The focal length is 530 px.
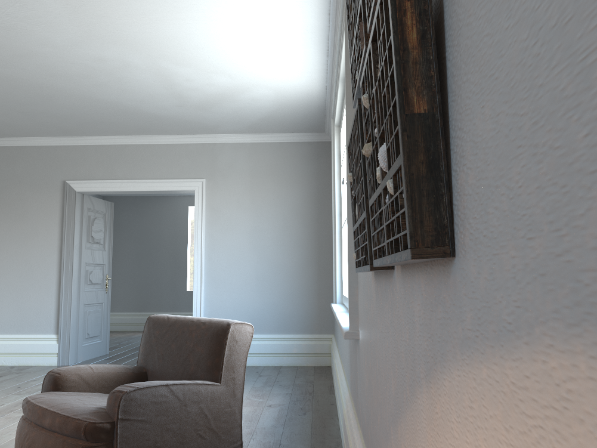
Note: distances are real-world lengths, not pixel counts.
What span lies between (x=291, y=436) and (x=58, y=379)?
149cm

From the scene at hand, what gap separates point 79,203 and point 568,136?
679 centimetres

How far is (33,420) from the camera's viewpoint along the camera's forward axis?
237 centimetres

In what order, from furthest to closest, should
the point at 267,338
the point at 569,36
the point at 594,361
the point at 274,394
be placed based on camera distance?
the point at 267,338
the point at 274,394
the point at 569,36
the point at 594,361

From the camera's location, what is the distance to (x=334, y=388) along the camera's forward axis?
468cm

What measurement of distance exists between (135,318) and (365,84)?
9.97m

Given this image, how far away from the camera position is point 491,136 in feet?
1.75

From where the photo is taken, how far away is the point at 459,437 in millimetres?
672

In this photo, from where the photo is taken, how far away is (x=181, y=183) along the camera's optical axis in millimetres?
6389

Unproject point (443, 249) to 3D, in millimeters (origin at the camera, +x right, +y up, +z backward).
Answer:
(186, -33, -681)

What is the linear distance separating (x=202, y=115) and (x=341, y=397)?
11.3 ft

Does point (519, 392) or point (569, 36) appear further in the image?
point (519, 392)

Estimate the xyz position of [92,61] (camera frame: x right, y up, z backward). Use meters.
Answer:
(-1.64, 1.30, -4.21)

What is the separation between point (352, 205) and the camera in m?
1.68

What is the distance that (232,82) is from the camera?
4.67 meters

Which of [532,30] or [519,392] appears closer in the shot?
[532,30]

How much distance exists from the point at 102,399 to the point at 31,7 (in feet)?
8.17

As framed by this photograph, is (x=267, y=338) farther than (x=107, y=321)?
No

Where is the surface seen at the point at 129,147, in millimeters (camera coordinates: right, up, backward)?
(-2073, 938, -6483)

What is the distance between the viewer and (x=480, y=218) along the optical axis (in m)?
0.57

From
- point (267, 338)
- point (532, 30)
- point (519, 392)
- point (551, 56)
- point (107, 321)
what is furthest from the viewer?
point (107, 321)

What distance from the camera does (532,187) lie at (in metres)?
0.44

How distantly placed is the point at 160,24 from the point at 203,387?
8.04 ft
